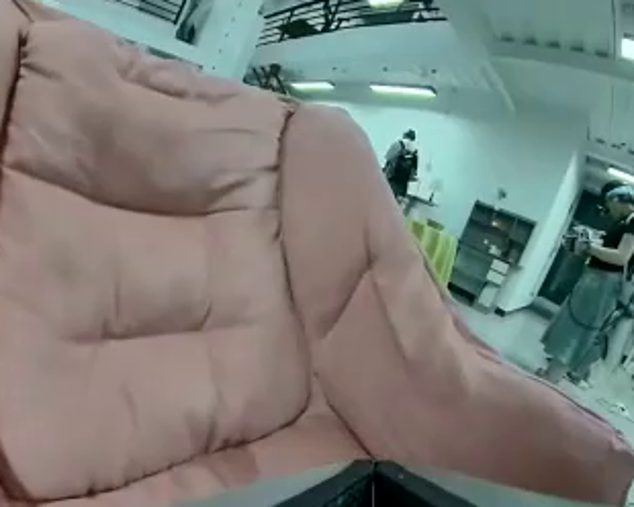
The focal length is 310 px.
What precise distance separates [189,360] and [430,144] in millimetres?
4442

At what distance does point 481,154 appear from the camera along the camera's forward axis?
11.854 ft

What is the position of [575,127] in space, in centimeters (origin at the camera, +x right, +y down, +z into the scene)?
(296.5, -165.1, 285.8)

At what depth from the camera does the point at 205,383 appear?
31.0 cm

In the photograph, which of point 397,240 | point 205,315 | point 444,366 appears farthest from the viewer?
point 397,240

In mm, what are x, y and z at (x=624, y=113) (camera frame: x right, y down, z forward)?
(3152, -1695, 2262)

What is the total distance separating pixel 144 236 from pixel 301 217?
0.660 feet

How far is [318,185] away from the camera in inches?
17.68

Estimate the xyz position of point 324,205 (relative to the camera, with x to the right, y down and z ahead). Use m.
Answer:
(0.009, -0.067, 0.436)

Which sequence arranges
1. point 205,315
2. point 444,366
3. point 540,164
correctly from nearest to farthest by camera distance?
point 444,366, point 205,315, point 540,164

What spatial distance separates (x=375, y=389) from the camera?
1.056ft

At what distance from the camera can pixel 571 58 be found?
6.617ft

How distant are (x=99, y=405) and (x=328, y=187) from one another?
37.7 cm

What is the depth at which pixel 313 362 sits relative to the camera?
1.268 ft

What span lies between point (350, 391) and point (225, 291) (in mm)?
191

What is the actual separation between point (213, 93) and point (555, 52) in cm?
327.3

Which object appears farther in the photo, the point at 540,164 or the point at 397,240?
the point at 540,164

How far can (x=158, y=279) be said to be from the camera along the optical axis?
32.3cm

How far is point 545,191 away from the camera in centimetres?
309.5

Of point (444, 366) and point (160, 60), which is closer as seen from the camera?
point (444, 366)

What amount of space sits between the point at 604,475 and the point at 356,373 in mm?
287

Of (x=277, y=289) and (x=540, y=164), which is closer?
(x=277, y=289)

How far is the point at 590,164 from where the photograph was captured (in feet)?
11.62
